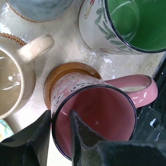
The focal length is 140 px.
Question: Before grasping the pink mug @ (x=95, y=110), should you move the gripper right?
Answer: yes

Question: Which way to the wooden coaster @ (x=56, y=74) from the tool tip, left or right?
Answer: left

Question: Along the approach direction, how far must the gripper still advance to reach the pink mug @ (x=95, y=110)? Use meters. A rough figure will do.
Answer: 0.04 meters

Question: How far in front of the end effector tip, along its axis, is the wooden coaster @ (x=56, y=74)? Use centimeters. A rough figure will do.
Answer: 10 centimeters

